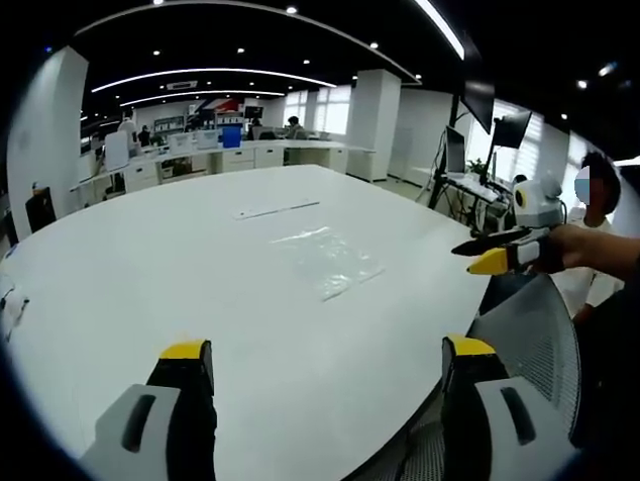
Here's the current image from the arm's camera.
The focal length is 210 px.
> distance camera the surface at (446, 177)
Give it in millimetres. Answer in JSON.
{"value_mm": 840}
> Check whether the camera can see a big white table. Answer in JSON.
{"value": true}
